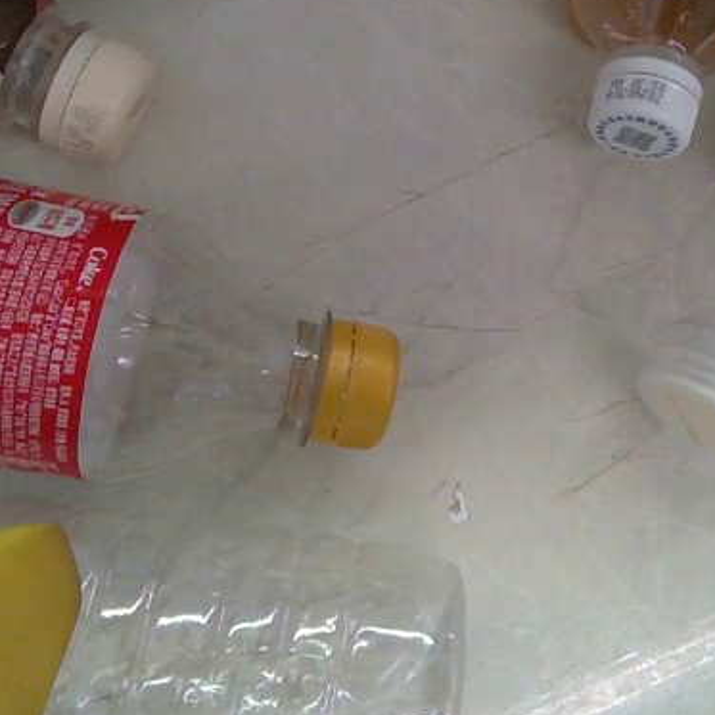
Question: Euclidean distance to the gripper's fingertips: which is larger, that of the white cap at [646, 100] or that of the red-and-white label at [22, 269]? Name the object.
Answer: the white cap

Question: The yellow cap at [363, 363] remains still. In the picture, must the white cap at [646, 100] travel down or up to get to it?
Answer: down

Question: Which lateral direction decreases the gripper's distance from the yellow cap at [363, 363]?
Answer: left

